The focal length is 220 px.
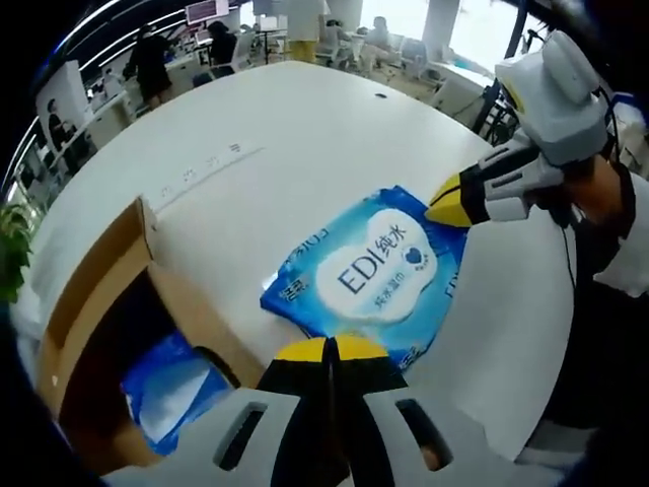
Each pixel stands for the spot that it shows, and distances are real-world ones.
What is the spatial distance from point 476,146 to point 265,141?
0.425 meters

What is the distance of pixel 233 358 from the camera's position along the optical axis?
9.9 cm

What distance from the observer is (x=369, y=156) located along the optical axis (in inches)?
11.28

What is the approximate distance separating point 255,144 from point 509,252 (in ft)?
1.322

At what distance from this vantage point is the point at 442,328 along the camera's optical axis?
169mm

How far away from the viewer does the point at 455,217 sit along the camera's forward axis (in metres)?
0.156

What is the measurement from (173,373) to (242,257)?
5.02 inches

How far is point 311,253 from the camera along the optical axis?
0.152 metres

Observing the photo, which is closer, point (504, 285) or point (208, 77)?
point (504, 285)

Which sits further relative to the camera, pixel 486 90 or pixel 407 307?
pixel 486 90

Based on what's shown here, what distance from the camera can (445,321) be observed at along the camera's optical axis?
172mm

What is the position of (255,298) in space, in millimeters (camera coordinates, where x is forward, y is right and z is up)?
(175, -68, -49)

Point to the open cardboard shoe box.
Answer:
(96, 294)

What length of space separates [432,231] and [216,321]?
197 millimetres

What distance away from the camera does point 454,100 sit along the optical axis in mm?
1406

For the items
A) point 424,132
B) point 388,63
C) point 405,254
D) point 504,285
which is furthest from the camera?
point 388,63

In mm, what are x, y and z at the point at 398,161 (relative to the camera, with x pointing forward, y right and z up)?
(287, 96, 117)

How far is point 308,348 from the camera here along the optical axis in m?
0.095
